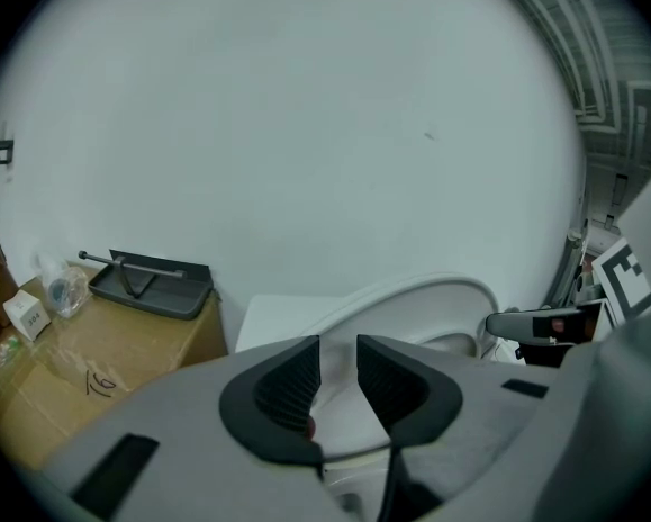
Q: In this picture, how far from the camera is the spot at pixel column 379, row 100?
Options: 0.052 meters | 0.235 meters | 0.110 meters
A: 0.235 meters
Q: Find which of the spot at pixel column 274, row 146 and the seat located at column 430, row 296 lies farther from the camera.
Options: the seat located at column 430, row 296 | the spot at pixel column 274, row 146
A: the spot at pixel column 274, row 146
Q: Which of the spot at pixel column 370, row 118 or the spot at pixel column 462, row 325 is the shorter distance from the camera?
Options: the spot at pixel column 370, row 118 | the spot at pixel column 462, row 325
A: the spot at pixel column 462, row 325
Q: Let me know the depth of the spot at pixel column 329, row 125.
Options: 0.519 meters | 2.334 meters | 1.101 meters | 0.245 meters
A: 0.245 meters
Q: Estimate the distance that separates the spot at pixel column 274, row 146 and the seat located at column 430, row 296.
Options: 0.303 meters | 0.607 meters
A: 0.303 meters
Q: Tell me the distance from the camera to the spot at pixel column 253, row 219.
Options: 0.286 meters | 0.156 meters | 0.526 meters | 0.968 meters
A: 0.286 meters
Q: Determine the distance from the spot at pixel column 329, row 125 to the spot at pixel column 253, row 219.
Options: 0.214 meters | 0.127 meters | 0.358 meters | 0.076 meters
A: 0.214 meters
